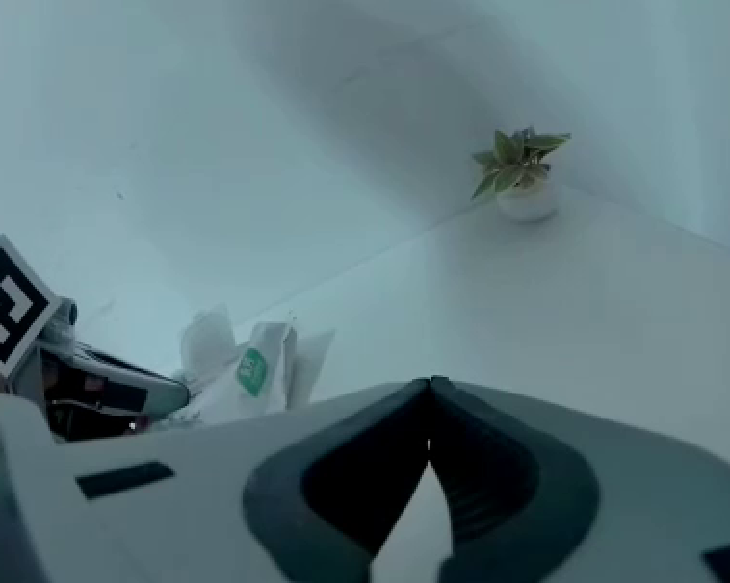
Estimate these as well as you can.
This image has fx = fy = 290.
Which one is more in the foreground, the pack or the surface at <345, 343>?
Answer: the pack
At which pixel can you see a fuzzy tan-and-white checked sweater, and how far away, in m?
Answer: This image doesn't seem to have a fuzzy tan-and-white checked sweater in it.
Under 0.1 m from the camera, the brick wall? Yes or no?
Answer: The camera can't see the brick wall from here.
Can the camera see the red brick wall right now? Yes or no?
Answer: no
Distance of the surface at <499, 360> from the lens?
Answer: 0.152 m
